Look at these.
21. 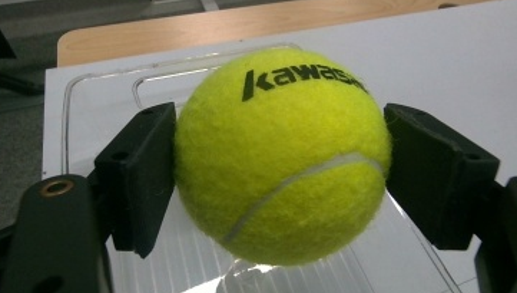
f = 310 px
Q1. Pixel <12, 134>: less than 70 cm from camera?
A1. nope

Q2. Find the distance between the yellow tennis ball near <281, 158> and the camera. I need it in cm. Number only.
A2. 6.6

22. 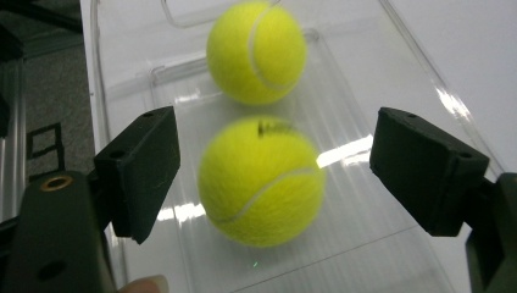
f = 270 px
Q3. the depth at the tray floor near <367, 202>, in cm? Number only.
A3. 17.5

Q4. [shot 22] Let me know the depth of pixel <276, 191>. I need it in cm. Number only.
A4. 12.8

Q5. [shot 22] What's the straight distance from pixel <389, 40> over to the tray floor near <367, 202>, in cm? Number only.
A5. 14.6

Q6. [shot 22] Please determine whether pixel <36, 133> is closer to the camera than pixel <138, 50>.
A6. nope

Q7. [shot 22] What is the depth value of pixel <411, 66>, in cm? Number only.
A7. 21.8

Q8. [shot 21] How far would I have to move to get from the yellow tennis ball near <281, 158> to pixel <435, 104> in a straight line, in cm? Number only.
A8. 30.6

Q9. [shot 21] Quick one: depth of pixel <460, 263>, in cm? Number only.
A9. 21.5

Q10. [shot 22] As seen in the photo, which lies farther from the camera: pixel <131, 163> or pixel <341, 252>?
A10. pixel <341, 252>

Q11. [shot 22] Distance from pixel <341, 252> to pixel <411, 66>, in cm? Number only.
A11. 16.1

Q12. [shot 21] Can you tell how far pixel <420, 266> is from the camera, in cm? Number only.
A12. 21.1

